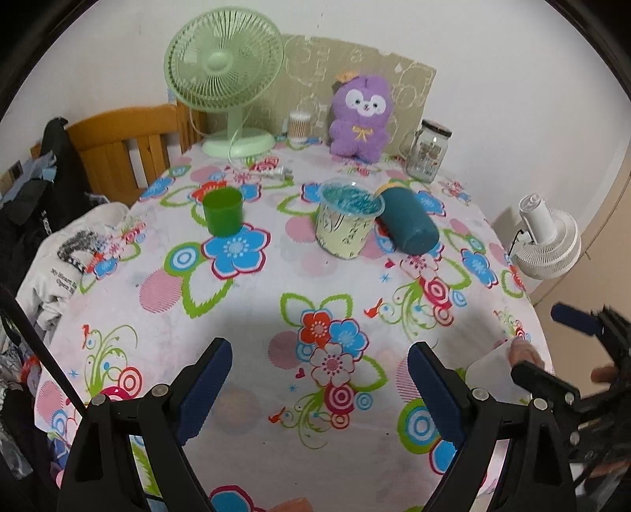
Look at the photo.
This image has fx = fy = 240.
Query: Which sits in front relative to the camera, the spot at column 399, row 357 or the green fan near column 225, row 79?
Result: The nearer to the camera, of the spot at column 399, row 357 and the green fan near column 225, row 79, is the spot at column 399, row 357.
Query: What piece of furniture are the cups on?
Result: Table
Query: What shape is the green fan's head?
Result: The green fan's head is round.
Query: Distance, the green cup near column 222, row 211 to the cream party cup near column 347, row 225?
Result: The green cup near column 222, row 211 and the cream party cup near column 347, row 225 are 14.6 cm apart.
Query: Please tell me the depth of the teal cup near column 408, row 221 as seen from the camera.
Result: The camera is separated from the teal cup near column 408, row 221 by 30.0 cm.
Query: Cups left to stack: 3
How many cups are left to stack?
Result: 3 cups
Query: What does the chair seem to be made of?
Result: Light brown wood
